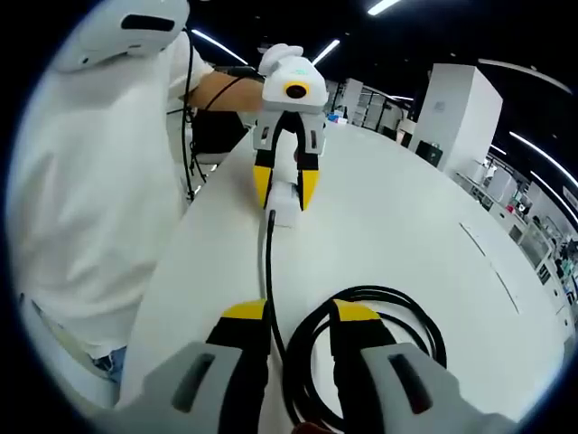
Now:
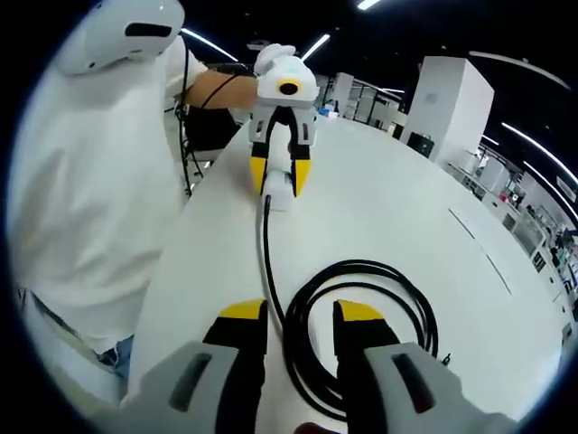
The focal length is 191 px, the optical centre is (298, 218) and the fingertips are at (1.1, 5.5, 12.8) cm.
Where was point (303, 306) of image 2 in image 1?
[306, 339]
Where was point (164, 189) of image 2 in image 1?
[163, 194]
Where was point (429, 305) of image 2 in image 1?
[439, 331]
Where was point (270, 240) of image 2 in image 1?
[273, 259]
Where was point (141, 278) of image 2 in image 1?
[135, 292]
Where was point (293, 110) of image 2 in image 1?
[300, 116]
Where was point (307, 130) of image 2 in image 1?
[315, 138]
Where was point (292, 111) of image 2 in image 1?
[299, 117]
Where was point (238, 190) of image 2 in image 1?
[241, 200]
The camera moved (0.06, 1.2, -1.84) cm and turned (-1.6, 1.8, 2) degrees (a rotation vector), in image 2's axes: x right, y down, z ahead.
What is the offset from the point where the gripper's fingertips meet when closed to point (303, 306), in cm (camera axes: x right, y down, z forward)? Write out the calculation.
Same point in image 1: (306, 339)
Lens distortion: too large to triangulate
Depth by eye ≈ 14.1 cm
Right of the camera ≈ 0.4 cm
Down from the camera ≈ 7.0 cm
Offset = (right, down, depth) − fingertips = (0.4, 7.0, 14.1) − (1.1, 5.5, 12.8) = (-0.7, 1.5, 1.3) cm
Is that point where the fingertips would close? maybe
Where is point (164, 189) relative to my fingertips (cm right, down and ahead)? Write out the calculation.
Same point in image 1: (163, 194)
Lens distortion: noticeable, but triangulation still works here
Corrected for the turn = (163, 194) rotated by (1.6, -1.8, -2) degrees = (152, 193)
Parallax in x = 152 − 164 = -12 px
Pixels from centre = 152 − 298 = -146 px
Depth = (focal length × move right − pixels from centre × move ahead) ÷ parallax = (191 × 0.06 − (-146) × (-1.84)) ÷ (-12) = (11.46 − 268.64) ÷ (-12) = -257.18 ÷ (-12) = 21.4 cm
Right of the camera ≈ -18.4 cm
Down from the camera ≈ -4.1 cm
Offset = (right, down, depth) − fingertips = (-18.4, -4.1, 21.4) − (1.1, 5.5, 12.8) = (-19.5, -9.6, 8.6) cm
Is that point where the fingertips would close? no
